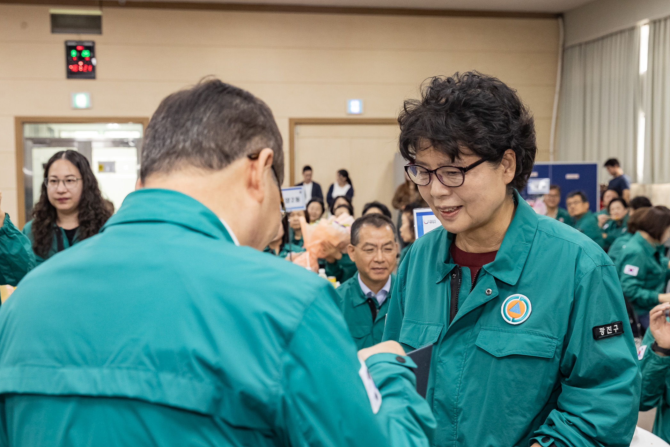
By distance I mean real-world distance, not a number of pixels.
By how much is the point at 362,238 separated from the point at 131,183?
7209mm

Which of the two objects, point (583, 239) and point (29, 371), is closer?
point (29, 371)

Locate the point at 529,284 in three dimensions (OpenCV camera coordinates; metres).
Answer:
(0.43, 0.14, 1.37)

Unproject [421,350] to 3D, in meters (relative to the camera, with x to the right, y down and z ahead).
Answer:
(0.15, 0.22, 1.08)

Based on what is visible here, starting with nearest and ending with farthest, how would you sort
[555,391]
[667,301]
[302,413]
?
1. [302,413]
2. [555,391]
3. [667,301]

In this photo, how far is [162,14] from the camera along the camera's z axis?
31.3 feet

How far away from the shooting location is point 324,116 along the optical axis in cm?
1003

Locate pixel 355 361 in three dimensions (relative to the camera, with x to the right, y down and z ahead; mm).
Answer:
(26, 171, 759)

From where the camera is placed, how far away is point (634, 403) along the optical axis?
129 centimetres

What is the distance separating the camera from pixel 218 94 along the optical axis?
34.9 inches

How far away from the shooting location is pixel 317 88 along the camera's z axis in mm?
9998

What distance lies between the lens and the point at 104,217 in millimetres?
3156

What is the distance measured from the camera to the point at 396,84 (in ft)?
33.4

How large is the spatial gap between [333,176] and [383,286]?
23.7 feet

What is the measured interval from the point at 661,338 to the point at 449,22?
8729 mm

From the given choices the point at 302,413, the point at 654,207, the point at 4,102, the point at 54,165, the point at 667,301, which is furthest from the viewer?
the point at 4,102

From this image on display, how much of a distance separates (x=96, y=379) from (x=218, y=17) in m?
9.70

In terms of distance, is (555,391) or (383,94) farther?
(383,94)

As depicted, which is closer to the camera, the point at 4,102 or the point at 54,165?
the point at 54,165

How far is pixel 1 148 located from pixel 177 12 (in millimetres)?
3338

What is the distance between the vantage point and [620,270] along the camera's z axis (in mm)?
4995

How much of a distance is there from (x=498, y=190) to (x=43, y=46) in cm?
945

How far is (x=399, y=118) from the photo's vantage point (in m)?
1.55
